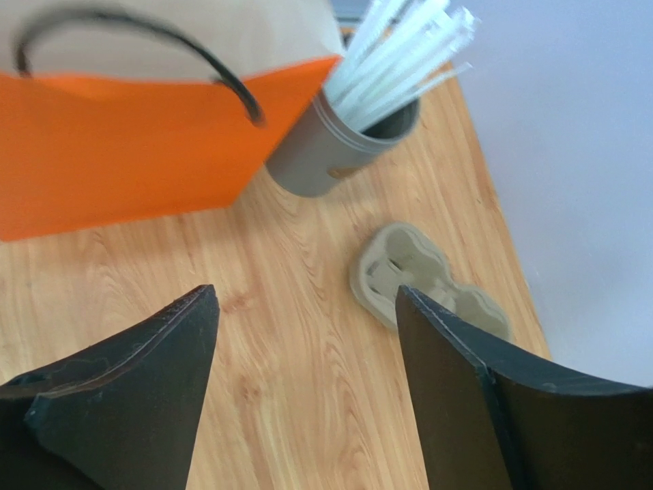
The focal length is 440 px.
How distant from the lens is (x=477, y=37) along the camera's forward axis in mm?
632

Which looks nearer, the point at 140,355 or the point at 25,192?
the point at 140,355

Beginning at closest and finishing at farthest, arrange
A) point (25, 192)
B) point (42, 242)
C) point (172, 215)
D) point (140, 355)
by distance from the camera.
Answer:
point (140, 355), point (25, 192), point (42, 242), point (172, 215)

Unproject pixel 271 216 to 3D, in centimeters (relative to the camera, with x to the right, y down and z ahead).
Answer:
(-6.1, -3.2, 49.3)

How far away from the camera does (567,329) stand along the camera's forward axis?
606mm

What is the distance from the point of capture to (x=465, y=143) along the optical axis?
2.135ft

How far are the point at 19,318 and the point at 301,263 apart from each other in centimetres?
27.3

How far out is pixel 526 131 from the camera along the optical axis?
0.597m

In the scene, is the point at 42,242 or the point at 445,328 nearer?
the point at 445,328

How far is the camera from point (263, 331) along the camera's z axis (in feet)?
1.510

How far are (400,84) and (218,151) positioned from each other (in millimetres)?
192

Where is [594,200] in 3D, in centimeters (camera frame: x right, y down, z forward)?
(32.3, -5.4, 53.8)

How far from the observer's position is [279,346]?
46.5cm

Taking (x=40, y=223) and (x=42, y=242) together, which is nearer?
(x=40, y=223)

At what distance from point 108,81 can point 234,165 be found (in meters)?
0.155

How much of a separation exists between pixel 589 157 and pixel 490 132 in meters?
0.148

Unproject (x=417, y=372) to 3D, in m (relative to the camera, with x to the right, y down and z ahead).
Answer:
(0.025, 0.035, 0.124)

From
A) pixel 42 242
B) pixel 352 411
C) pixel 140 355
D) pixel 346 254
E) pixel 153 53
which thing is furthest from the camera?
pixel 346 254

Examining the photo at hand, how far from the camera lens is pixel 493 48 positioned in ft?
2.006

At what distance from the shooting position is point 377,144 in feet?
1.256

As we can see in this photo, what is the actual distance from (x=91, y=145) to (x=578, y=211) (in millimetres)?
548

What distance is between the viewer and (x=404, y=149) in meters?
0.599

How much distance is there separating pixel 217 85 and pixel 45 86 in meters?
0.078
